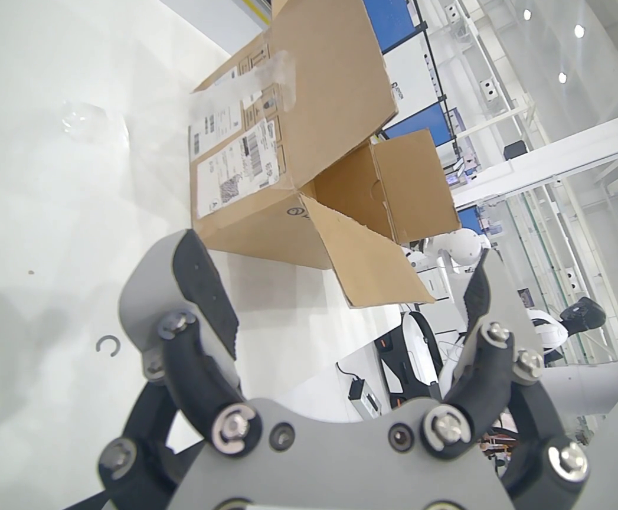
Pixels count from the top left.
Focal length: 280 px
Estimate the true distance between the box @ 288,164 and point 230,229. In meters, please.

0.106 m

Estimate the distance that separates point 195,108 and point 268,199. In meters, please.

0.219 m

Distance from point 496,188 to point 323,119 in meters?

6.178 m

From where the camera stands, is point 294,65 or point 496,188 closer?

point 294,65

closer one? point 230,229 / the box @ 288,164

the box @ 288,164

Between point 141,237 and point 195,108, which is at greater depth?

point 195,108

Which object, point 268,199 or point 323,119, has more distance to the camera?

point 268,199

